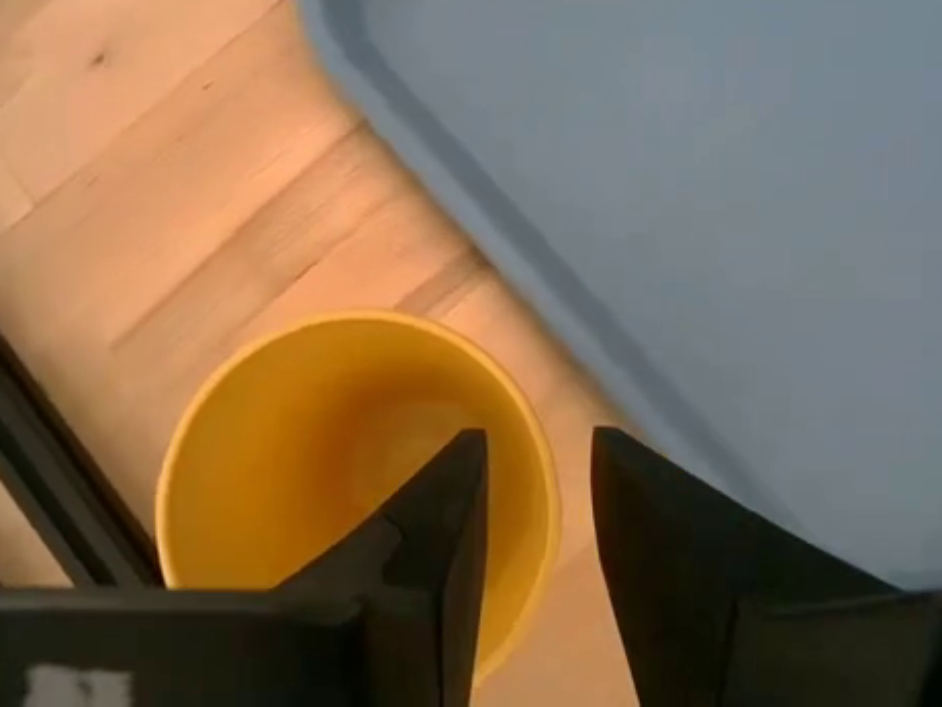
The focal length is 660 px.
Determine the left-right offset of the tray at [775, 166] from the fingertips. [mm] Reply in plain English. Answer: The horizontal offset in the image from the tool tip to the tray at [775, 166] is 100 millimetres to the right.
Is my end effector aligned on the yellow cup at [252, 452] inside 40 millimetres? Answer yes or no. Answer: No
how far ahead of the gripper tips is the yellow cup at [252, 452] along its axis
[mm] Reply in plain English. Answer: Moving straight along its axis, the tool tip reaches the level of the yellow cup at [252, 452] after 39 millimetres.
